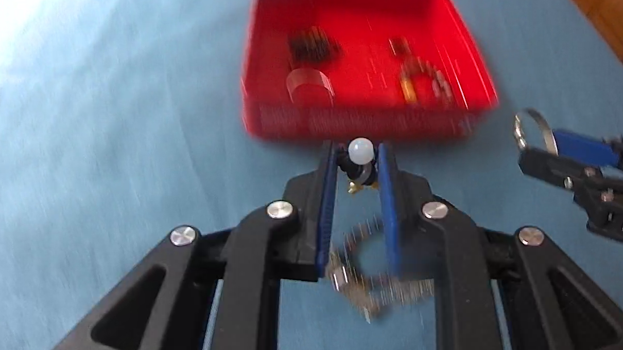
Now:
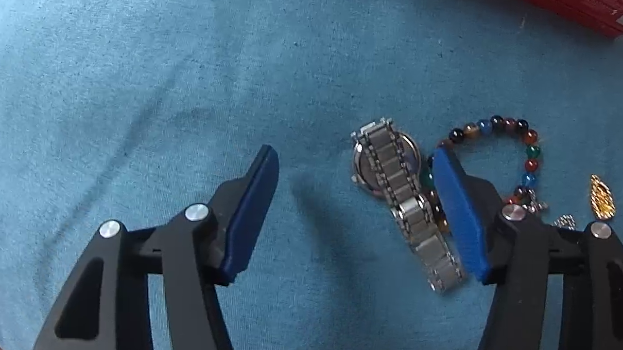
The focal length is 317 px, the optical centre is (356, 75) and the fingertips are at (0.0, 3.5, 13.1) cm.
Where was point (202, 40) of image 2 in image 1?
[203, 210]
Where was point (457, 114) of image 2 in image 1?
[354, 217]
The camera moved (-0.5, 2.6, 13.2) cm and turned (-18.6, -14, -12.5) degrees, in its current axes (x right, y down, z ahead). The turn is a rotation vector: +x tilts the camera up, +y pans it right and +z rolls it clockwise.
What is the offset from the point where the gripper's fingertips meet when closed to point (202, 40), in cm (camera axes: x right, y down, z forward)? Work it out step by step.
Match in image 1: (203, 210)
Lens distortion: too large to triangulate
Estimated depth ≈ 14.2 cm
Right of the camera ≈ -7.6 cm
Down from the camera ≈ -1.7 cm
From the fingertips = (right, down, depth) - fingertips = (-7.6, -1.7, 14.2) - (0.0, 3.5, 13.1) = (-7.6, -5.2, 1.1) cm
If I closed now, would that point be between the fingertips? no
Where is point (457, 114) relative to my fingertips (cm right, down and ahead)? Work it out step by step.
Match in image 1: (354, 217)
Lens distortion: too large to triangulate
Estimated depth ≈ 14.9 cm
Right of the camera ≈ 4.9 cm
Down from the camera ≈ 1.9 cm
From the fingertips = (right, down, depth) - fingertips = (4.9, 1.9, 14.9) - (0.0, 3.5, 13.1) = (4.9, -1.6, 1.8) cm
If I closed now, would that point be between the fingertips? no
